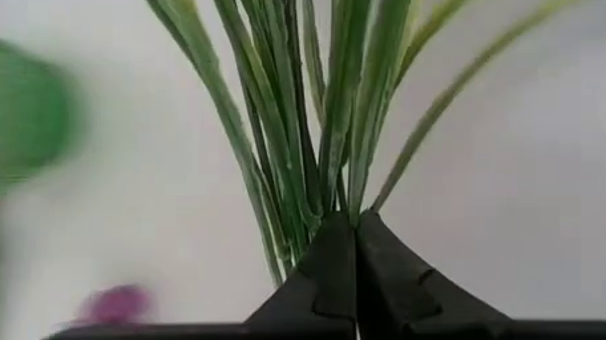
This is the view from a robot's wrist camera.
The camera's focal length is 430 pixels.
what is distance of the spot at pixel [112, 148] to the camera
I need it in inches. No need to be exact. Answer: Close to 8 in.
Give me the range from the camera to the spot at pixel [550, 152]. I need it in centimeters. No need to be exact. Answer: The spot at pixel [550, 152] sits about 14 cm away.
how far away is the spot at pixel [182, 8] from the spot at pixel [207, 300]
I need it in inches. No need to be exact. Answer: Looks like 5 in.
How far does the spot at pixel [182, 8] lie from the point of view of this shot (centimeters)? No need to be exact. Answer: Its depth is about 19 cm.
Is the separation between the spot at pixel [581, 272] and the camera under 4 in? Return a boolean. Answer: false
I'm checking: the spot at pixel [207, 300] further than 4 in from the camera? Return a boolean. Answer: true
